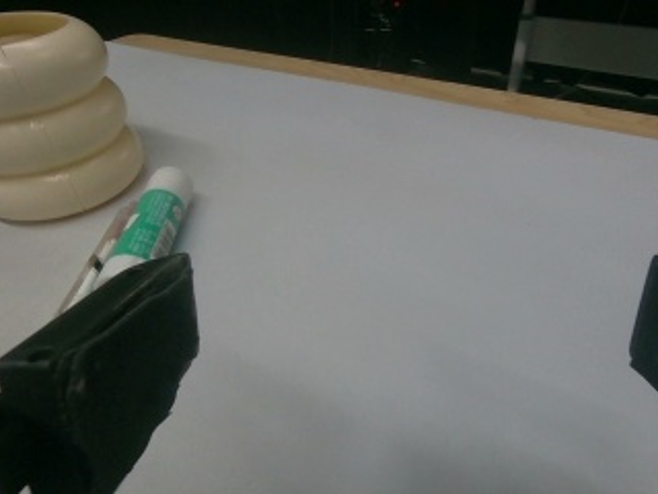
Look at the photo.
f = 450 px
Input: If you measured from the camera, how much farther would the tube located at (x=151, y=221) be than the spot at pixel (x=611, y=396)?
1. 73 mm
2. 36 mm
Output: 1
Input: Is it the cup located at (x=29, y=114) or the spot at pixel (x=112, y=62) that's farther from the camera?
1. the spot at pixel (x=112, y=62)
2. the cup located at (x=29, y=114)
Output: 1
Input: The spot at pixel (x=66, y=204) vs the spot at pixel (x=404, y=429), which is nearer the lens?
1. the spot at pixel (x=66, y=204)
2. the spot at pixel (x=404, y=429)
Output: 2
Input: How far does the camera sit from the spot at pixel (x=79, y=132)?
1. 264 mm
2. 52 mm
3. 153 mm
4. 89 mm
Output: 1
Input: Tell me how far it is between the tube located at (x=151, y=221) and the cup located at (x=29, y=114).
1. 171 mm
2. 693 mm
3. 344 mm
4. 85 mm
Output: 4
